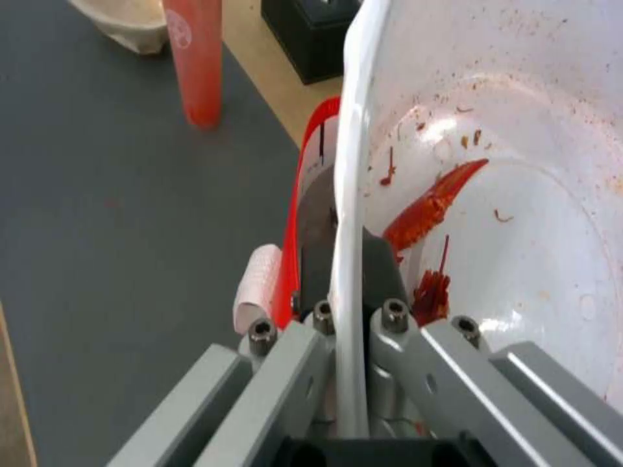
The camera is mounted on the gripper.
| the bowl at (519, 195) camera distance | 16.9 cm |
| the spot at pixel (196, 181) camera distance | 46.0 cm |
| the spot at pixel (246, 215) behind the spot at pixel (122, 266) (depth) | 6.5 cm |
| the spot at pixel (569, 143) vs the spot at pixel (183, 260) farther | the spot at pixel (183, 260) |
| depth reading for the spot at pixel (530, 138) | 16.8 cm |
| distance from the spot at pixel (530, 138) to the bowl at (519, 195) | 2.3 cm |
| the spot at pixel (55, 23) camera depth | 55.6 cm |
